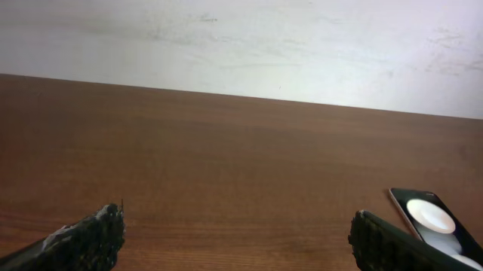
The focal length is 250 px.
**How far must the jaws travel forward to reach the level of the phone in cm?**
Projected onto the approach axis, the distance from the fingertips to the phone comes to 16.3 cm.

**Which way should the end effector shift to line up with the phone, left or right?**
Relative to the end effector, the phone falls on the right.

